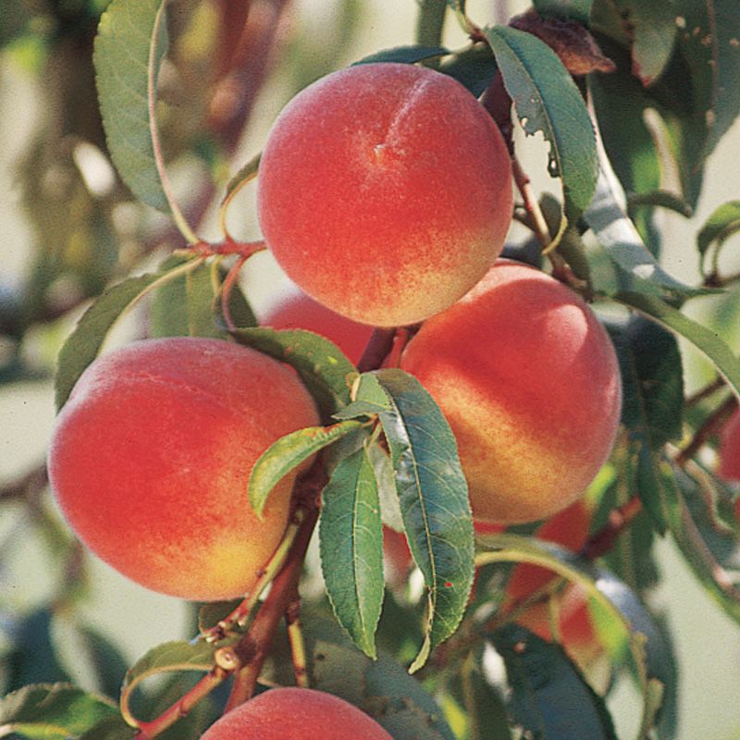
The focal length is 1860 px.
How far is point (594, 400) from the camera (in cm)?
54.7
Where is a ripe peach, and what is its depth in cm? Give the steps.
Position in the image: (177, 462)
Edge pixels: (158, 589), (195, 339)
Apparent span = sqrt((195 - 158)^2 + (589 - 339)^2) = 253 px
Physical span: about 7.2 cm
Distance from the camera = focal length * physical span / apparent span = 1860 * 7.2 / 253 = 52.9 cm
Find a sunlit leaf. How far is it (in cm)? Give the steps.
Position in the image: (431, 502)
Edge pixels: (403, 372), (450, 633)
Apparent span = sqrt((450 - 403)^2 + (633 - 372)^2) = 265 px
Physical span: about 6.7 cm
Distance from the camera = focal length * physical span / apparent span = 1860 * 6.7 / 265 = 47.0 cm
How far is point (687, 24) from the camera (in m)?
0.617
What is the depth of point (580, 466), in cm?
55.0
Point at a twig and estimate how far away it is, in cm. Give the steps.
Position in the image: (297, 642)
Edge pixels: (296, 592), (302, 687)
Apparent span = sqrt((302 - 296)^2 + (687 - 592)^2) = 95 px
Physical span: about 2.8 cm
Distance from the camera = focal length * physical span / apparent span = 1860 * 2.8 / 95 = 54.8 cm
